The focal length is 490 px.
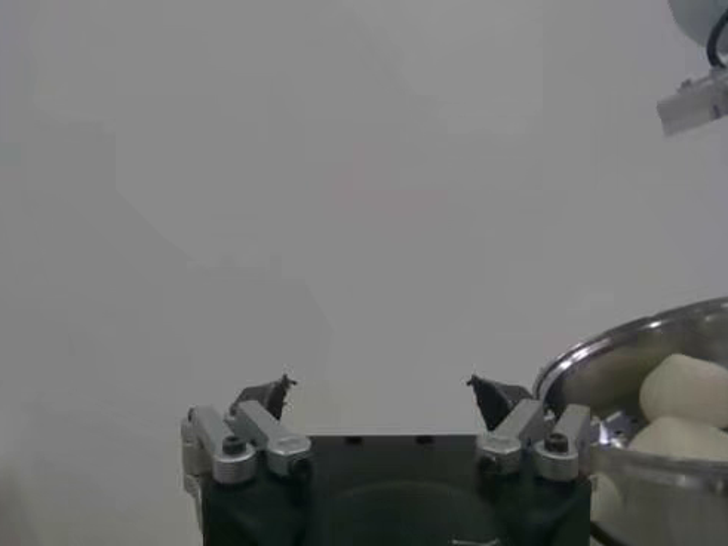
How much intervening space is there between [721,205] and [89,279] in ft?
2.87

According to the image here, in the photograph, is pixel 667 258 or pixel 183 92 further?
pixel 667 258

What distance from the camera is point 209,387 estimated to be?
65.0cm

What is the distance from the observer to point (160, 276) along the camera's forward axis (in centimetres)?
63.6

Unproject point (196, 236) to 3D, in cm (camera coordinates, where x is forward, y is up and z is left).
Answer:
(63.8, 4.8, 22.1)

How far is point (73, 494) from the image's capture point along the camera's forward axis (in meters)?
0.64

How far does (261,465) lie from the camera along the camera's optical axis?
159 millimetres

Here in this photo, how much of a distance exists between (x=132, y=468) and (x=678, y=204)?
839 mm

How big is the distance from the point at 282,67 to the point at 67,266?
1.255ft

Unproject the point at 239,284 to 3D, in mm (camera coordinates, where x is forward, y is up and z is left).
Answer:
(646, -15, 166)

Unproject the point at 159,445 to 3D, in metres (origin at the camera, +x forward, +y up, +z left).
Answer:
(0.649, -0.233, 0.277)

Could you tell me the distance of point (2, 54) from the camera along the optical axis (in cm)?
60.5

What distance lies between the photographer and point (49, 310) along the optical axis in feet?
2.05

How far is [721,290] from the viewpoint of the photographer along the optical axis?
2.300 ft

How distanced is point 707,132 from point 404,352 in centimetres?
52.8

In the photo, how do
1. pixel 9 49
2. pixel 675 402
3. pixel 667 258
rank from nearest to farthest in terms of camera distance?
pixel 675 402 → pixel 9 49 → pixel 667 258

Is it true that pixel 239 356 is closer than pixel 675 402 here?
No

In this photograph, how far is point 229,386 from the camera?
0.65 meters

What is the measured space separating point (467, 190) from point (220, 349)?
1.302 ft

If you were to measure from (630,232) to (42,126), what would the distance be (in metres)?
0.80

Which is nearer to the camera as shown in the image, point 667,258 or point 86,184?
point 86,184

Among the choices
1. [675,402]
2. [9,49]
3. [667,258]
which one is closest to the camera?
[675,402]

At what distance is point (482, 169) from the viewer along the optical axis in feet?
2.19
